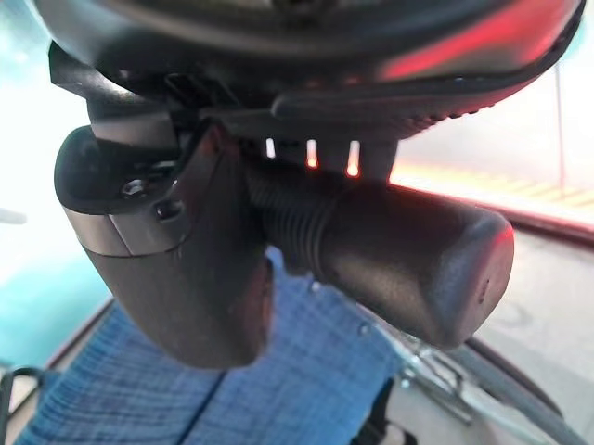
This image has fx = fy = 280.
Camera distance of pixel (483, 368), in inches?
11.6 in, roughly.
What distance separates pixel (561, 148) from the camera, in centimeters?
Looks like 51.1 cm.
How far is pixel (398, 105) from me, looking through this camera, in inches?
2.1 in, roughly.
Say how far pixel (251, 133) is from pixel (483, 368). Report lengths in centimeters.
Around 35.2 cm, point to point.
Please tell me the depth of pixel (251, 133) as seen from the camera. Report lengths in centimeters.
Its depth is about 6.9 cm.
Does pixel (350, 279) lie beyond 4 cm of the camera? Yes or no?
yes
